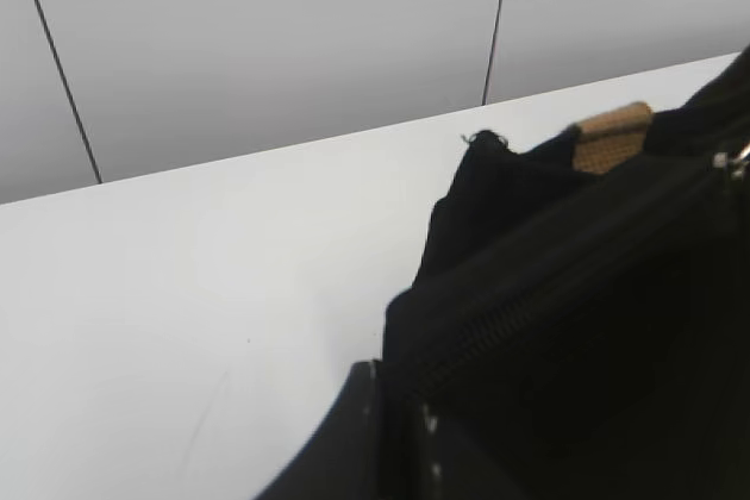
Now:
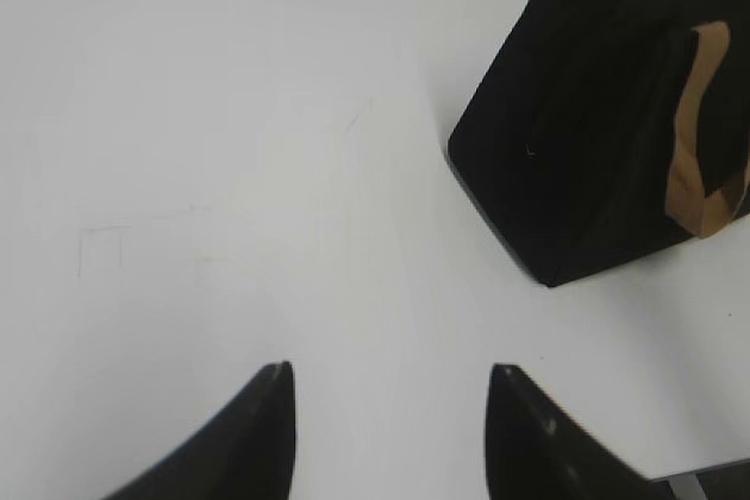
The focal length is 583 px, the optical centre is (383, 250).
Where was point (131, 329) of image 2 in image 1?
out of view
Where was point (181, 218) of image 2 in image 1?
out of view
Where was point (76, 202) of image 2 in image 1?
out of view
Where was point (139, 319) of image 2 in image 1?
out of view
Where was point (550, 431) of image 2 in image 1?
on the gripper
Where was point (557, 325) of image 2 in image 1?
out of view
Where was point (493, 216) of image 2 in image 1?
out of view
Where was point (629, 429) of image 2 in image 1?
out of view
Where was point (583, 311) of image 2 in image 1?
out of view
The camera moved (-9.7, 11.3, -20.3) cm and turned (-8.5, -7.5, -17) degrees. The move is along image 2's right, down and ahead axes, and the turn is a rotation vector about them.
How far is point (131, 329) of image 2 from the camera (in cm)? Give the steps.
In image 1: out of view, so can't triangulate
Estimated depth ≈ 35.5 cm
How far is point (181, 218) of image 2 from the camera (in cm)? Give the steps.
In image 1: out of view, so can't triangulate
Estimated depth ≈ 41.0 cm
